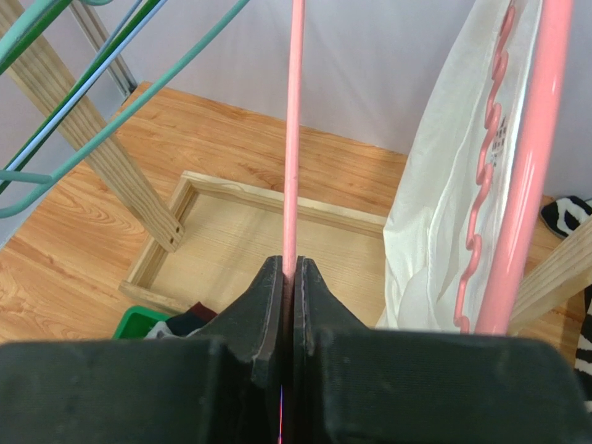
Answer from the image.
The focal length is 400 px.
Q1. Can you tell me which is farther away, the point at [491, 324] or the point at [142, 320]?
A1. point at [142, 320]

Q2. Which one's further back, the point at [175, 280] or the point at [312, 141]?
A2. point at [312, 141]

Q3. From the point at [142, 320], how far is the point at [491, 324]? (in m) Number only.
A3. 0.534

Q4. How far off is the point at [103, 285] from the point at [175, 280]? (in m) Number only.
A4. 0.131

